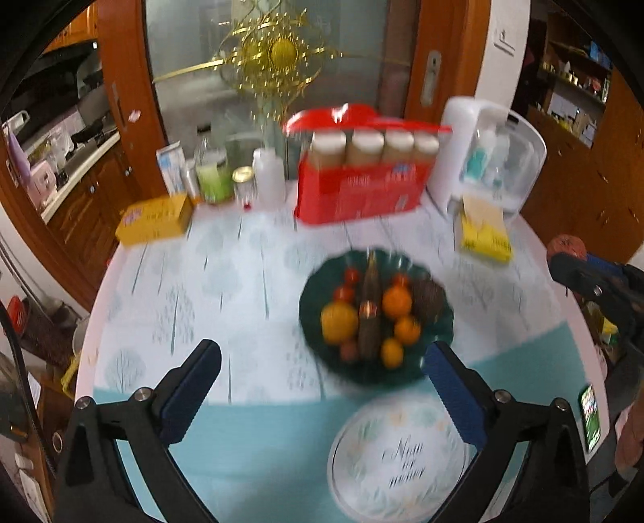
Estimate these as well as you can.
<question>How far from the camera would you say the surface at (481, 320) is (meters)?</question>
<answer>Roughly 0.374 m.</answer>
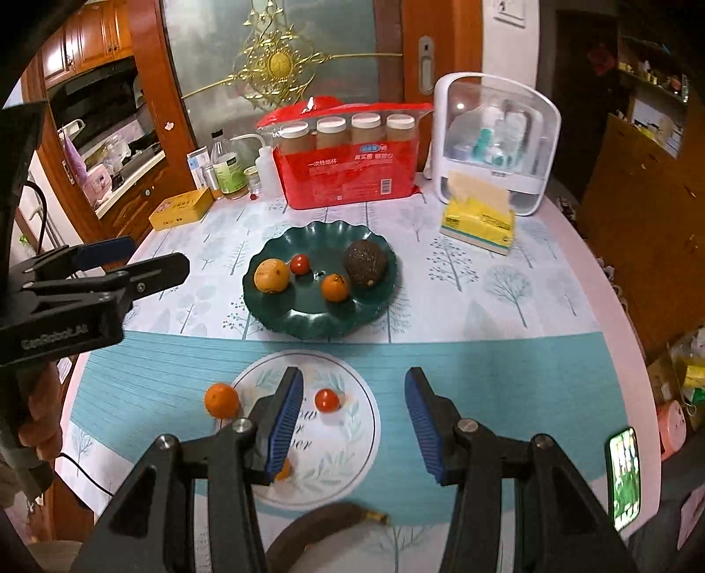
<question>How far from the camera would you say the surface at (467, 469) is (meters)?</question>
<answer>Roughly 0.061 m.</answer>
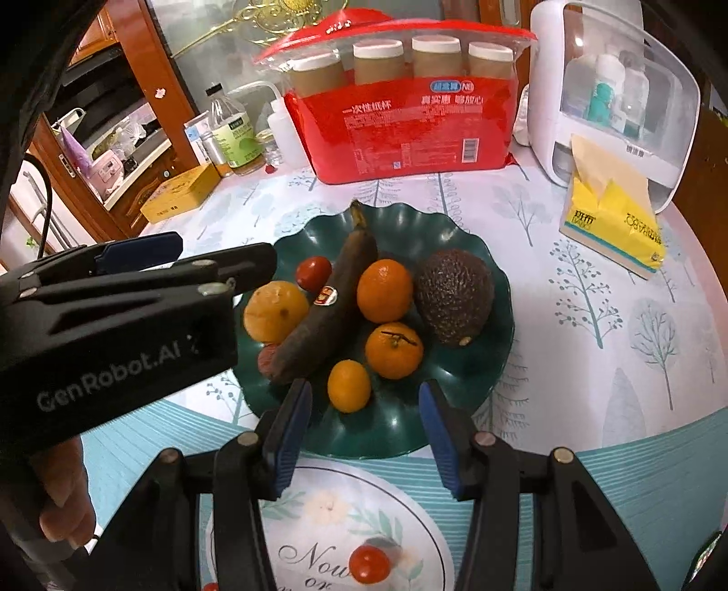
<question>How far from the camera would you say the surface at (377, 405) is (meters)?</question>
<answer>Roughly 0.195 m.</answer>
